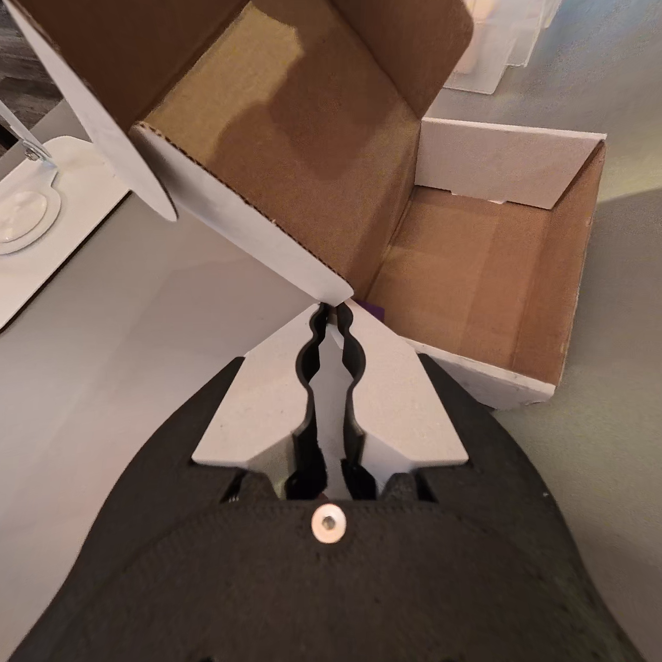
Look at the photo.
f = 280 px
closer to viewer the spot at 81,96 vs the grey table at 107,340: the spot at 81,96
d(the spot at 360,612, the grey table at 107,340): 255 mm
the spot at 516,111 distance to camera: 249 mm
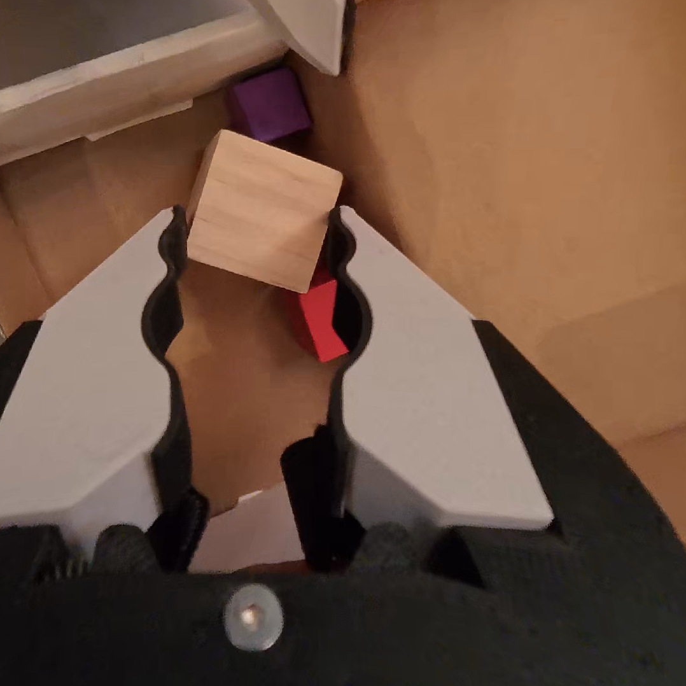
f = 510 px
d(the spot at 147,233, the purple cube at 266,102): 70 mm
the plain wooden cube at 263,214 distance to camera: 140 mm
